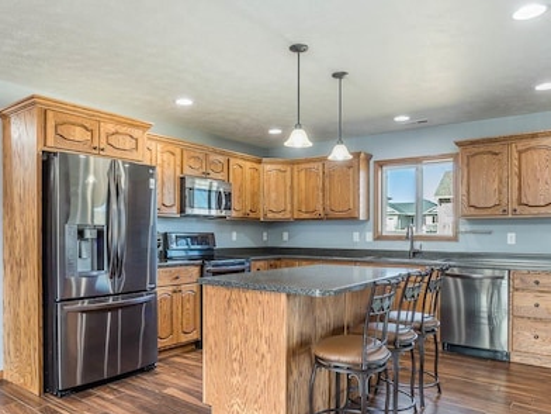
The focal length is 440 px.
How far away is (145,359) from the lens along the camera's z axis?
378cm

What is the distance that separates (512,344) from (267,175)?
3.53 meters

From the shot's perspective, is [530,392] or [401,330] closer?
[401,330]

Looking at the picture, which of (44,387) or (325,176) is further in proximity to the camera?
(325,176)

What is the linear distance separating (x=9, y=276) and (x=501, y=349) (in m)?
4.53

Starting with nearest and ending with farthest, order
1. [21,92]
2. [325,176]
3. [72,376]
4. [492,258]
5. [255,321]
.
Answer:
[255,321] → [72,376] → [21,92] → [492,258] → [325,176]

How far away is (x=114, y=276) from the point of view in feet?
11.7

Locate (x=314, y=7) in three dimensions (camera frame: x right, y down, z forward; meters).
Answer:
(0.21, -1.13, 2.64)

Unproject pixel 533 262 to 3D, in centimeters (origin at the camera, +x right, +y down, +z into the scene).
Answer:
(256, 56, 458)

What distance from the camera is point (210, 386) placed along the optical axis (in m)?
2.79

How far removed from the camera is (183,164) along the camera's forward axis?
5.04 meters

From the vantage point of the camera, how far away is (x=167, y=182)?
4828 mm

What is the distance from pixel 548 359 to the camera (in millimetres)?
4158

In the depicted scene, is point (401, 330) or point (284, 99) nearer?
point (401, 330)

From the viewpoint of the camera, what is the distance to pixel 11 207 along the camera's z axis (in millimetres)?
3518

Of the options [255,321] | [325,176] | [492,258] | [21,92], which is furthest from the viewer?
[325,176]

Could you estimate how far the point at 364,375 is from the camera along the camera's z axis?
2327 mm

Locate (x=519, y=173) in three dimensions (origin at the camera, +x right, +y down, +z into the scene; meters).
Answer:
(2.47, -0.32, 4.72)

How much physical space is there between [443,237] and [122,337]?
3.86 m

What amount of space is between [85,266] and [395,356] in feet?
7.75

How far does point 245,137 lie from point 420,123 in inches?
88.7

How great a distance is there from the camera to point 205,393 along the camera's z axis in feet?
9.20

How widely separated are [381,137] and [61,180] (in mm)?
4118
